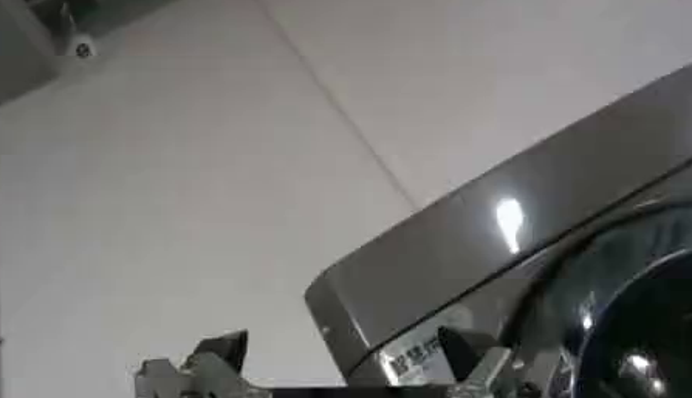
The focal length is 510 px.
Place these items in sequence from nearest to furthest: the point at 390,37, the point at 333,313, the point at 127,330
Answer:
the point at 333,313 → the point at 127,330 → the point at 390,37

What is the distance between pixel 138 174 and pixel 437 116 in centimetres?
124.7

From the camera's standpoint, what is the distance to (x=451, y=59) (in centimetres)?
212.2

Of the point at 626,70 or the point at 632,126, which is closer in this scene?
the point at 632,126

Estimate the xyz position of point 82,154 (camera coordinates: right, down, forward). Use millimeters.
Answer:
(-1206, -204, 2296)

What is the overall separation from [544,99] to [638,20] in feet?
1.727

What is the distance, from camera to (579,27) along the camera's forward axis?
206.6 centimetres

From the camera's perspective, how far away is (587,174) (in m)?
0.676

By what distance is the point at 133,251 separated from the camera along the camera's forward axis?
1892mm

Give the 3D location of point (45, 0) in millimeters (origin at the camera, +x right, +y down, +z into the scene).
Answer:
(-1689, -1111, 2838)

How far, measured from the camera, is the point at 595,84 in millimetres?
1885

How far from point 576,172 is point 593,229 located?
8.7cm

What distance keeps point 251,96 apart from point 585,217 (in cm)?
183.0

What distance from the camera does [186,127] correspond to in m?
2.232

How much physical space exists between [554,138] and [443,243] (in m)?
0.219

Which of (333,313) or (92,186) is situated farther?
(92,186)

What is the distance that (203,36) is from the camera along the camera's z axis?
8.579 feet

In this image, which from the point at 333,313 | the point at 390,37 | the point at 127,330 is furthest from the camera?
the point at 390,37

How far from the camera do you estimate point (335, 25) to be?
242.0 cm

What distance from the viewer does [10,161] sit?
2.387 m

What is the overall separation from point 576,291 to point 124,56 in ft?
8.744

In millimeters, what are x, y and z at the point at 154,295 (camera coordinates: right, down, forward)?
(-675, 338, 1753)

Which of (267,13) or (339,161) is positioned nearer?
(339,161)
